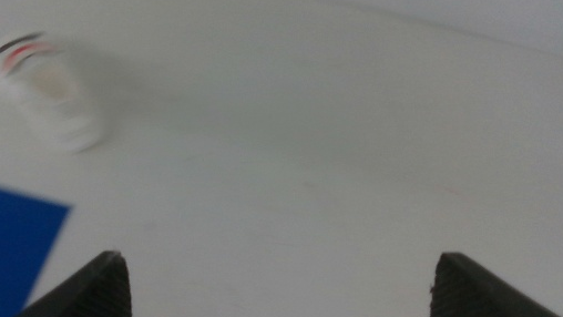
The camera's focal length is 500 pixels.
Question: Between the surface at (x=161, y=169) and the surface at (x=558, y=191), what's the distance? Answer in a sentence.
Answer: The distance from the surface at (x=161, y=169) to the surface at (x=558, y=191) is 339 mm.

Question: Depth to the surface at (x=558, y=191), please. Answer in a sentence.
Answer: The estimated depth of the surface at (x=558, y=191) from the camera is 447 mm.

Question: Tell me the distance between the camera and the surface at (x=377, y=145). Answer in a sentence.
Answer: The distance from the camera to the surface at (x=377, y=145) comes out to 442 mm.

